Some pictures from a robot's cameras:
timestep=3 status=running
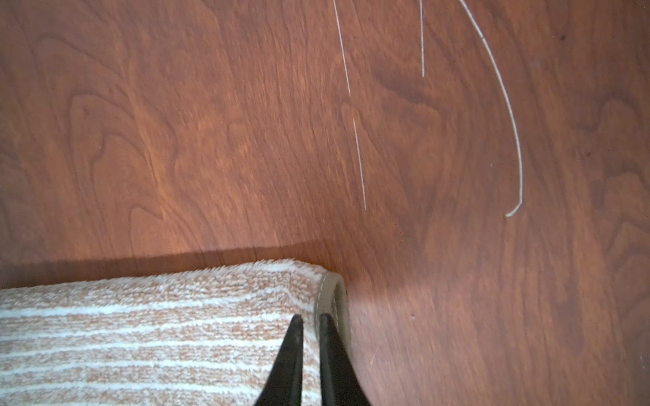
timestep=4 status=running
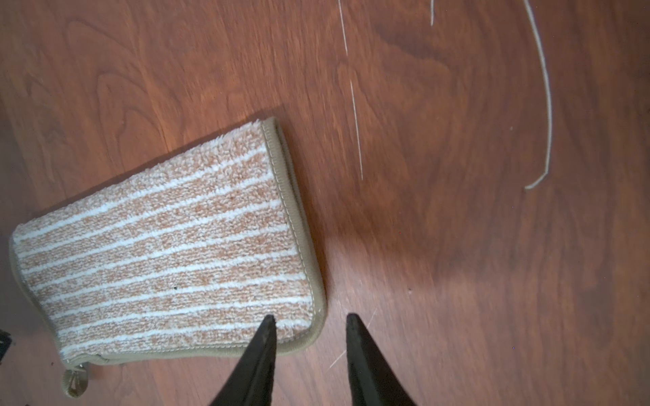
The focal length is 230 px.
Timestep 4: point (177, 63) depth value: 14 centimetres
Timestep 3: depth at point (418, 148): 12 centimetres
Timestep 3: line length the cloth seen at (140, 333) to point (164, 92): 13 centimetres
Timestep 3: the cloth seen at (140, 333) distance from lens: 13 centimetres
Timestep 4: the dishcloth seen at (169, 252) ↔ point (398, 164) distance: 16 centimetres
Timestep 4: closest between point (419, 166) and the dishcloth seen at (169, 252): Point (419, 166)
